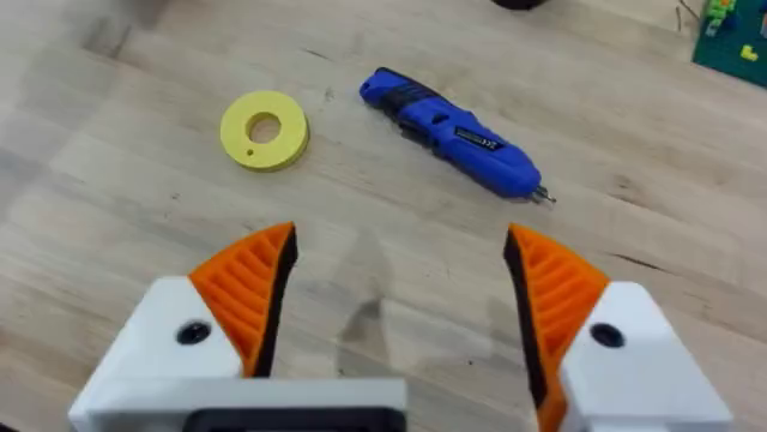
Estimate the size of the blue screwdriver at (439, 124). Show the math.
True size ≈ 21.9 cm
Edges: (367, 79), (549, 194)
Size in the image = sqrt((549 - 367)^2 + (194 - 79)^2) = 215 px
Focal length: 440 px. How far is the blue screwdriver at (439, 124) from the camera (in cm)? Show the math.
Depth = focal length * true size / size in the image = 440 * 21.9 / 215 = 44.8 cm
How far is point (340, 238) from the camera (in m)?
0.44
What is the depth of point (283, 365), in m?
0.40
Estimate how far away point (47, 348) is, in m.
0.41
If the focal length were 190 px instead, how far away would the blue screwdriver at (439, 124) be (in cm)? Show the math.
Depth = focal length * true size / size in the image = 190 * 21.9 / 215 = 19.4 cm
